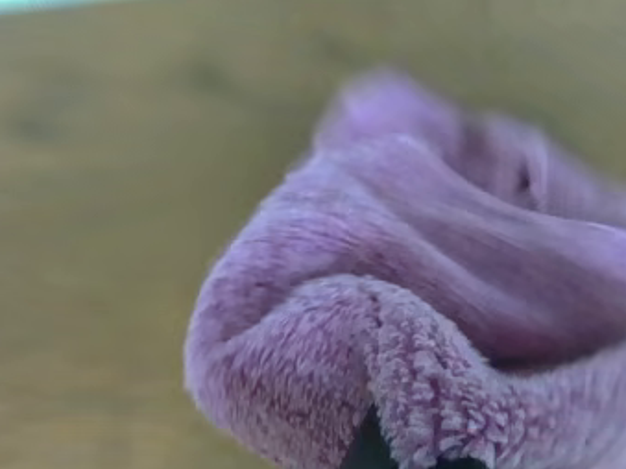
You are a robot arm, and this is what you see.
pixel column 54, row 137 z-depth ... 13.3 in
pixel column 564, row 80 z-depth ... 14.4 in
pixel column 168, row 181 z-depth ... 12.9 in
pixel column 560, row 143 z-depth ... 13.6 in
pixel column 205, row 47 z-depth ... 14.5 in
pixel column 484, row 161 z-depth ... 12.3 in
